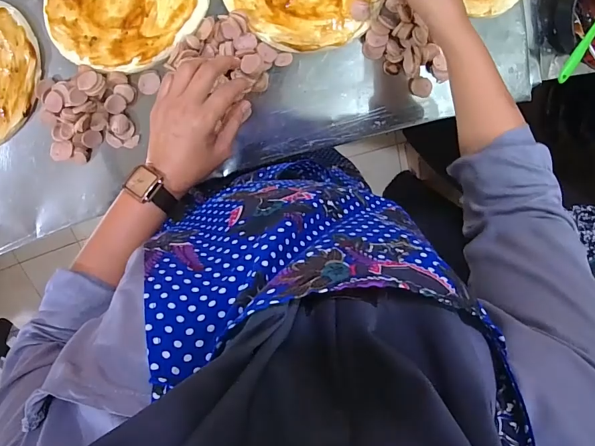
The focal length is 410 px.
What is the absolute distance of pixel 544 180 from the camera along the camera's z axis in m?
0.339

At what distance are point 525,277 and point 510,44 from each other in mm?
408

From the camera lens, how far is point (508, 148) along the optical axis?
347 mm

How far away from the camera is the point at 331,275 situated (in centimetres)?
20.6

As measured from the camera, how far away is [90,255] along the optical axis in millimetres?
362

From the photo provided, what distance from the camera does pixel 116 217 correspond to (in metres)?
0.369

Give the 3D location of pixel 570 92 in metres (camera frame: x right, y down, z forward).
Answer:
(0.921, -0.441, 1.112)

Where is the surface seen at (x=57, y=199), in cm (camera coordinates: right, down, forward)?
(-33.1, -3.3, 49.8)

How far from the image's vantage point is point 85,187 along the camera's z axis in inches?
19.78

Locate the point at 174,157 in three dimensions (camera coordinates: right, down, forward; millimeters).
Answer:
(-116, -62, 374)

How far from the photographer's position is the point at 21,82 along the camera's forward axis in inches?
16.25

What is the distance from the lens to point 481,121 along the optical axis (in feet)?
1.209

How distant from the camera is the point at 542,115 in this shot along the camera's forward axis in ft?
4.012
